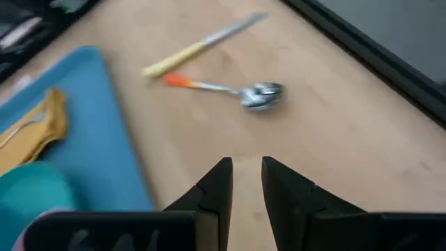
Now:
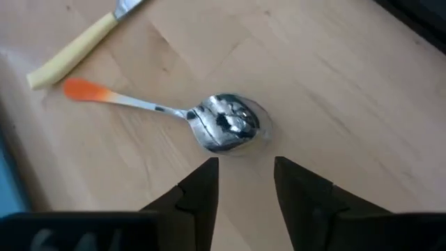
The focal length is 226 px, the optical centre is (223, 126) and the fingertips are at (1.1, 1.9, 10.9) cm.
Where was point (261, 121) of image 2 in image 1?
[281, 94]
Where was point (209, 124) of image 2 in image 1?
[251, 95]
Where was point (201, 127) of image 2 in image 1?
[246, 97]
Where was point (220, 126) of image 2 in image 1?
[258, 95]
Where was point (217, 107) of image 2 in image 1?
[258, 86]
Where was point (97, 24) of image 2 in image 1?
[190, 47]
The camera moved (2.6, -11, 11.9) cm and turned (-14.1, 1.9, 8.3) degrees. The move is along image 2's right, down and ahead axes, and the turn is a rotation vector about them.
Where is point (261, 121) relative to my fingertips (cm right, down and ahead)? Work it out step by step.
In image 1: (281, 94)
Lens distortion: small
With the camera's turn undone = (281, 94) rotated by (14.1, -1.9, -8.3) degrees = (267, 26)
Disparity in y = 26 - 121 = -95 px
Pixels from centre = 26 - 126 = -100 px
Depth = (focal length · move down - pixels from centre · move ahead) / disparity = (226 · (-11) - (-100) · 11.9) / (-95) = (-2486 - (-1190)) / (-95) = -1296 / (-95) = 13.6 cm
Right of the camera = (x - centre x) · depth / focal length = (261 - 223) · 13.6 / 226 = 2.3 cm
Down from the camera = (y - centre y) · depth / focal length = (121 - 126) · 13.6 / 226 = -0.3 cm
From the fingertips = (right, down, depth) - fingertips = (2.3, -0.3, 13.6) - (1.1, 1.9, 10.9) = (1.2, -2.2, 2.7) cm
Between the fingers? no
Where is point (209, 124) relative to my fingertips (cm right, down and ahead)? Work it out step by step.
In image 1: (251, 95)
Lens distortion: small
With the camera's turn undone = (251, 95) rotated by (14.1, -1.9, -8.3) degrees = (236, 32)
Disparity in y = 32 - 124 = -92 px
Pixels from centre = 32 - 126 = -94 px
Depth = (focal length · move down - pixels from centre · move ahead) / disparity = (226 · (-11) - (-94) · 11.9) / (-92) = (-2486 - (-1118.6)) / (-92) = -1367.4 / (-92) = 14.9 cm
Right of the camera = (x - centre x) · depth / focal length = (209 - 223) · 14.9 / 226 = -0.9 cm
Down from the camera = (y - centre y) · depth / focal length = (124 - 126) · 14.9 / 226 = -0.1 cm
From the fingertips = (right, down, depth) - fingertips = (-0.9, -0.1, 14.9) - (1.1, 1.9, 10.9) = (-2.0, -2.0, 4.0) cm
Between the fingers? no
